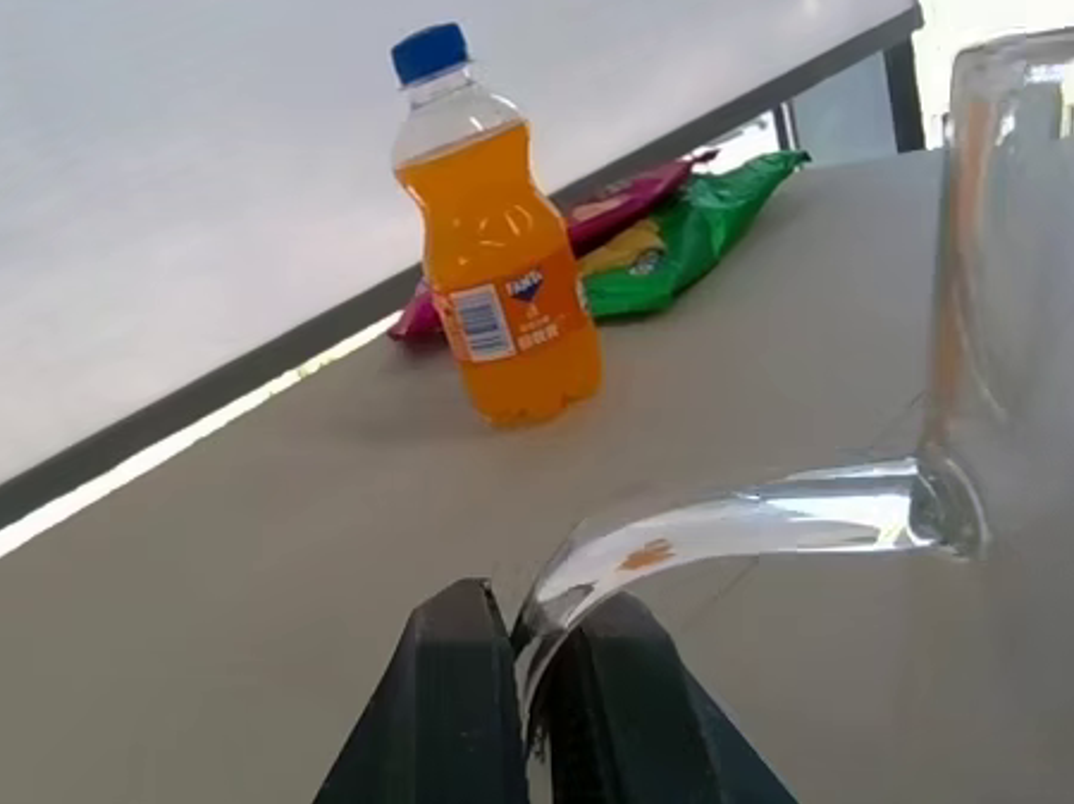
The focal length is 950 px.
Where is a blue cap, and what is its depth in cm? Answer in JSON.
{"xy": [430, 53], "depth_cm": 36.6}
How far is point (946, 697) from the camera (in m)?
0.182
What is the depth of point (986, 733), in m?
0.172
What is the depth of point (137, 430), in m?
0.705
